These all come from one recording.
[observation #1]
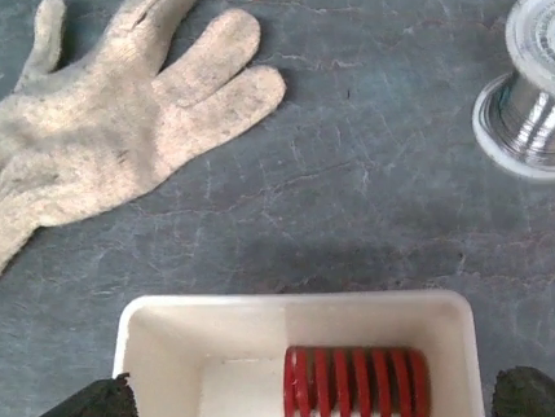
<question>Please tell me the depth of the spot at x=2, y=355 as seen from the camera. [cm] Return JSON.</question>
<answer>{"answer_cm": 22.9}</answer>
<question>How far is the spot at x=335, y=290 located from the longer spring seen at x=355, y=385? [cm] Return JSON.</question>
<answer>{"answer_cm": 5.0}</answer>
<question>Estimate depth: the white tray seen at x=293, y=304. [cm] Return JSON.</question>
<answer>{"answer_cm": 15.6}</answer>
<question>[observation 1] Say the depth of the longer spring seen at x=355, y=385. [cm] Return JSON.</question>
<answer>{"answer_cm": 18.5}</answer>
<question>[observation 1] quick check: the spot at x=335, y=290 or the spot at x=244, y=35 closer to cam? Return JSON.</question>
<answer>{"answer": "spot at x=335, y=290"}</answer>
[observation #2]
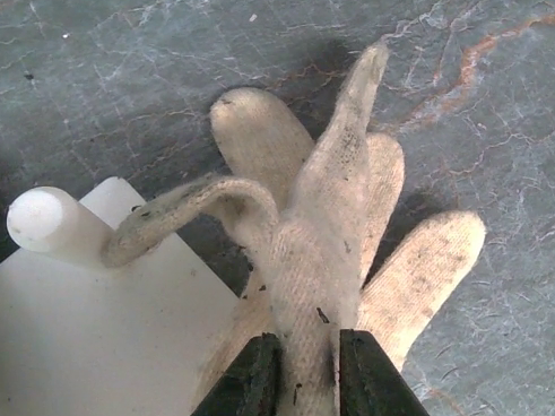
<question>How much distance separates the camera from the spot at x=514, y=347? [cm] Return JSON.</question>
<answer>{"answer_cm": 16.8}</answer>
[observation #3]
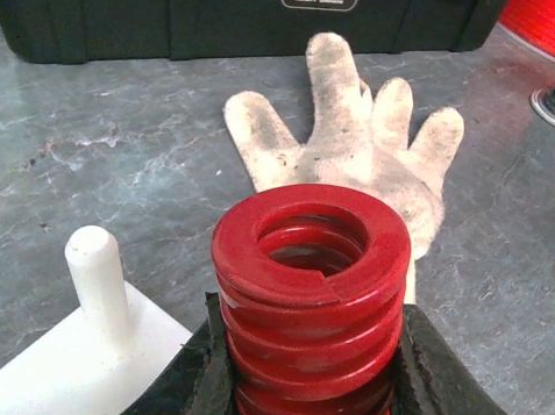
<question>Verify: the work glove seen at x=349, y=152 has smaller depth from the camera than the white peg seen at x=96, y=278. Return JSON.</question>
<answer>{"answer": false}</answer>
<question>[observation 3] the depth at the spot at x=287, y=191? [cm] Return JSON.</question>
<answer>{"answer_cm": 9.0}</answer>
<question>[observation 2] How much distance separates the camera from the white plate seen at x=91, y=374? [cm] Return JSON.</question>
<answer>{"answer_cm": 14.0}</answer>
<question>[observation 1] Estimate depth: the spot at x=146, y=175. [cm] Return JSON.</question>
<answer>{"answer_cm": 25.2}</answer>
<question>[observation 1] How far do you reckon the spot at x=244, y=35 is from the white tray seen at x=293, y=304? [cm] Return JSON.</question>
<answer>{"answer_cm": 17.2}</answer>
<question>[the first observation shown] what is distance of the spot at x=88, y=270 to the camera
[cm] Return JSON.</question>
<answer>{"answer_cm": 24.2}</answer>
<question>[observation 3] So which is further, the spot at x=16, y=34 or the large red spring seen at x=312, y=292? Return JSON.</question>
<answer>{"answer": "spot at x=16, y=34"}</answer>
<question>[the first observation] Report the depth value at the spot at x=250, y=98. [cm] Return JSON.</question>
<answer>{"answer_cm": 26.2}</answer>
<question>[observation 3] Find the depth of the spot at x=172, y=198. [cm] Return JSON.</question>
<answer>{"answer_cm": 24.9}</answer>
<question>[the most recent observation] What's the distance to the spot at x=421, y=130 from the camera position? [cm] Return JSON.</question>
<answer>{"answer_cm": 30.8}</answer>
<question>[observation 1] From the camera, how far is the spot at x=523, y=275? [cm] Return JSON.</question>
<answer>{"answer_cm": 21.9}</answer>
